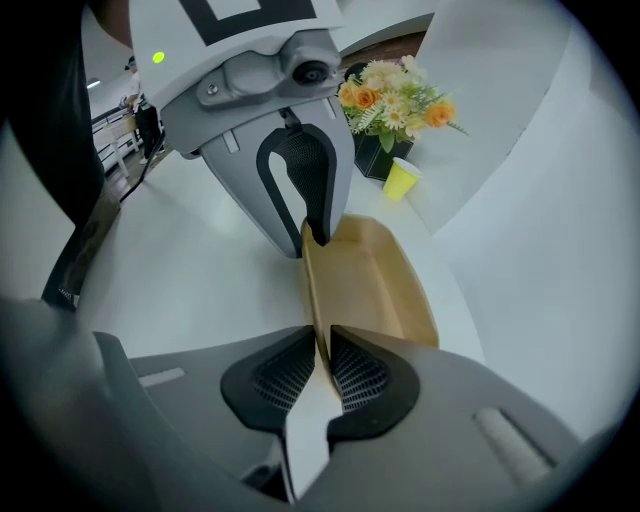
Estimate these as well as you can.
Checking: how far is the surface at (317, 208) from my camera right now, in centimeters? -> 12.4
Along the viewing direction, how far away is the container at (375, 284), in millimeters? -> 174
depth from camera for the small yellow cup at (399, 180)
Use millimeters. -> 275
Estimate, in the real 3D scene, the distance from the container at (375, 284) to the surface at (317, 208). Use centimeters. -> 11.4
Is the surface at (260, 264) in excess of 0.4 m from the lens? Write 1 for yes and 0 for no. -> 0
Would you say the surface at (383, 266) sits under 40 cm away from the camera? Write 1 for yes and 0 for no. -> 1
